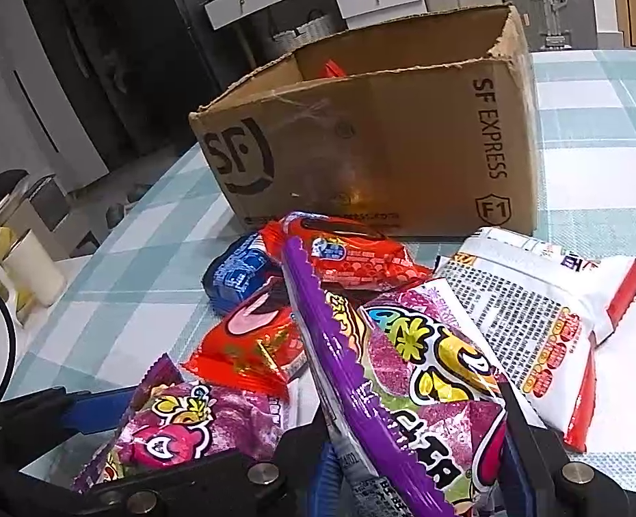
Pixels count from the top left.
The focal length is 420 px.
Question: What is the distance between the camera and pixel <415, 404>? Measure in centimetres.
Answer: 9

Question: Tell me by how much pixel <557, 123> is farther from the camera than the white packet at <535, 311>. Measure in centimetres.
Answer: 15

Question: How far off is the white packet at <535, 311> from the open SF cardboard box at <384, 141>? Measure in centimetres.
Answer: 11

Question: Could you estimate how far the open SF cardboard box at <384, 141> is from the camera? Measure in centimetres.
Answer: 20

Question: Could you tell me how far apart pixel <455, 425> and pixel <433, 315> really are? Measure in centimetres.
Answer: 4

Question: Identify whichever of pixel <161, 9> and pixel <517, 515> lies farther from the camera.
Answer: pixel <161, 9>

